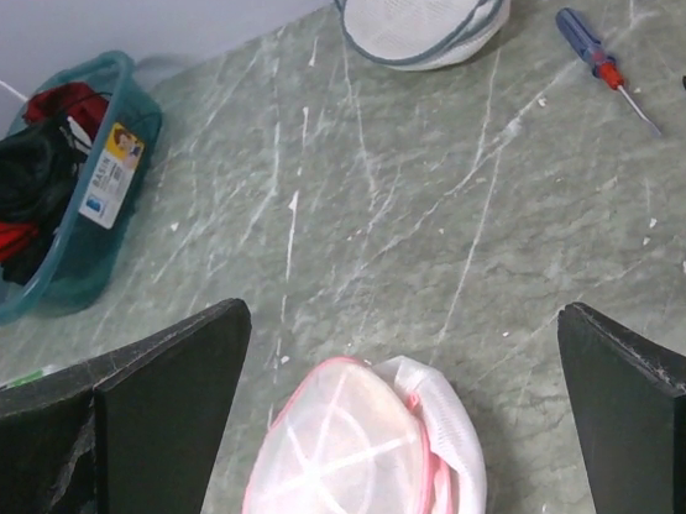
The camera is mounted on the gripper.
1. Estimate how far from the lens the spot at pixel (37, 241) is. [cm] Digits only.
68.8
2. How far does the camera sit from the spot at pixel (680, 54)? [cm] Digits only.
37.9
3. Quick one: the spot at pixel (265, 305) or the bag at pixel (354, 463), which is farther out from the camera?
spot at pixel (265, 305)
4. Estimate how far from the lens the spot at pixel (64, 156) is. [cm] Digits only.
68.6
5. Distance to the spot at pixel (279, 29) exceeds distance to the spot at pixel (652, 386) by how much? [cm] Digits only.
62.9
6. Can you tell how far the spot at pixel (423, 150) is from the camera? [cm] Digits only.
49.0
